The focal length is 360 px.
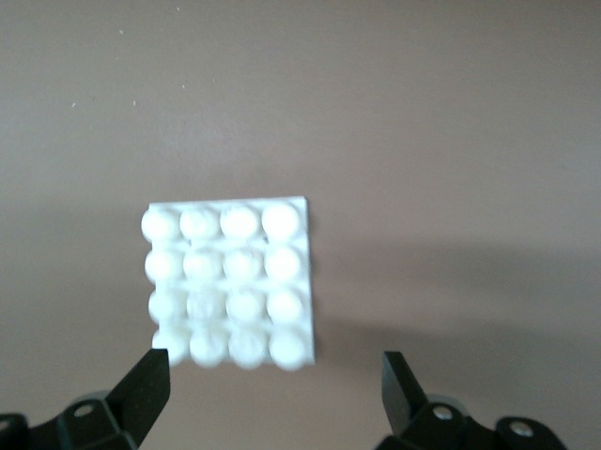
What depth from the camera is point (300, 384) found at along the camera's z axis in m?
0.292

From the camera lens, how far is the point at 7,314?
1.081ft

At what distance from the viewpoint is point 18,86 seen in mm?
307

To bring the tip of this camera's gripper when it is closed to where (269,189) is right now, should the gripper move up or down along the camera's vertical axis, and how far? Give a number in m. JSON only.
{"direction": "up", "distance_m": 0.088}

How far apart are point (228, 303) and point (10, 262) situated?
0.211m

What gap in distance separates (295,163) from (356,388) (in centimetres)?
18.2

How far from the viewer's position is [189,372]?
1.008 ft

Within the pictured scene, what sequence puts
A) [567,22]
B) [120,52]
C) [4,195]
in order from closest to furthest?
1. [567,22]
2. [120,52]
3. [4,195]

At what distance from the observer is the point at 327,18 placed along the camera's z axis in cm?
26.2

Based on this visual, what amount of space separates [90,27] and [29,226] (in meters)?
0.178

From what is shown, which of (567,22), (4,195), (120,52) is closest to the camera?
(567,22)

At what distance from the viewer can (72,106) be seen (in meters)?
0.301

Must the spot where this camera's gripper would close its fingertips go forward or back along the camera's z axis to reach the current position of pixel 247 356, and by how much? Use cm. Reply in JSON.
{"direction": "forward", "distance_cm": 11.7}

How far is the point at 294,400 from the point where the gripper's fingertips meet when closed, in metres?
0.154

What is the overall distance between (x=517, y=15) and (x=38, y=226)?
409 millimetres

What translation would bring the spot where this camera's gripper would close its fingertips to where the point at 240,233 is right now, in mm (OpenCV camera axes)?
(-35, -54, 107)

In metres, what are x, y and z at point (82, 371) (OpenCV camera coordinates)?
(-0.198, 0.131, 0.323)

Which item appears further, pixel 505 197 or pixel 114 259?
pixel 114 259

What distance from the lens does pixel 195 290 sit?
0.293m

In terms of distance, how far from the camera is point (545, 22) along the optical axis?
0.240 metres

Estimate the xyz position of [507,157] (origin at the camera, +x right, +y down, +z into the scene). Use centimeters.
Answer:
(14.3, -4.8, 25.2)

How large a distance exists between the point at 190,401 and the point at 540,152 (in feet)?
1.099

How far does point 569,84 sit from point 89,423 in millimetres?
315

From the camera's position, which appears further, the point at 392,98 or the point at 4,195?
the point at 4,195

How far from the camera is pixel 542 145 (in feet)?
0.813

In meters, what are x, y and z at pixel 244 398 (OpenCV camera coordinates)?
(-0.049, 0.144, 0.301)

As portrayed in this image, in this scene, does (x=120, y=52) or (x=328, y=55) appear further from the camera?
(x=120, y=52)
